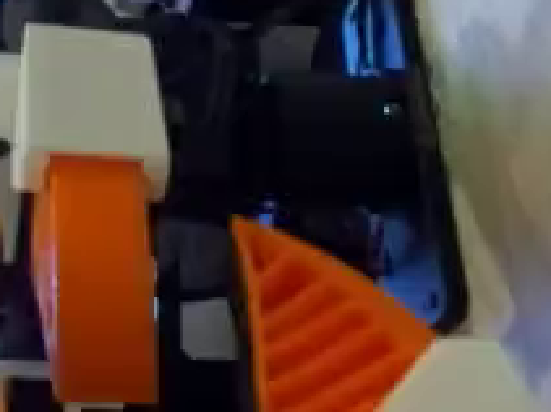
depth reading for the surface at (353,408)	0.130 m
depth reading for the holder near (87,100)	0.214 m
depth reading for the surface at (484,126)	0.393 m
